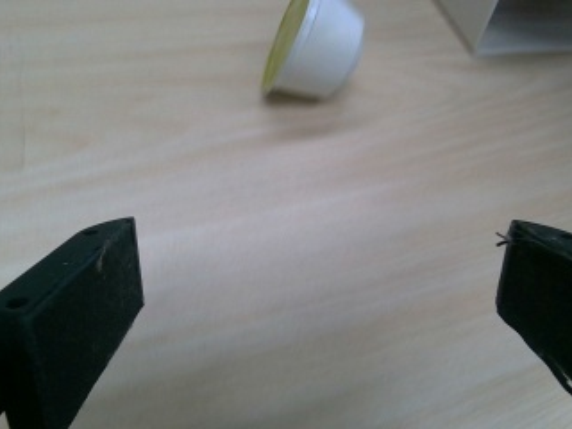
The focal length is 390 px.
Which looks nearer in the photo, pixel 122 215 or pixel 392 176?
pixel 122 215

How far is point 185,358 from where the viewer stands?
0.118 metres

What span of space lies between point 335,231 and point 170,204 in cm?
6.3

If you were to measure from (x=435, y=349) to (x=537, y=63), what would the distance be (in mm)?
193

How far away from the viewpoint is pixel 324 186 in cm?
15.8

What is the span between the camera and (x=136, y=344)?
11.8cm

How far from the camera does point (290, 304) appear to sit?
130 millimetres

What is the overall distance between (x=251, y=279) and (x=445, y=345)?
6.9cm

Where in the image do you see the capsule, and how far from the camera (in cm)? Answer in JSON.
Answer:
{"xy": [315, 47], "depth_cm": 15.5}

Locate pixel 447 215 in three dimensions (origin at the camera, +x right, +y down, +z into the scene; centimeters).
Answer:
(6.6, 0.0, 15.9)

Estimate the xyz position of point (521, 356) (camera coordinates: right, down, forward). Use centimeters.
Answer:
(8.0, 4.8, 13.1)

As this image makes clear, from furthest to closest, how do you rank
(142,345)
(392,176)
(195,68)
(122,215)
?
(195,68), (392,176), (122,215), (142,345)

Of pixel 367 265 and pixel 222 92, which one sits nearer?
pixel 367 265

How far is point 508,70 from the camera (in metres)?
0.219

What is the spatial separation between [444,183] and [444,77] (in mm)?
75

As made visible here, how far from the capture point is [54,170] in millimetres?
146

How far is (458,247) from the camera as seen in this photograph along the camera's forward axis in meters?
0.151

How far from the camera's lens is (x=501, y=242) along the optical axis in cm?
14.9
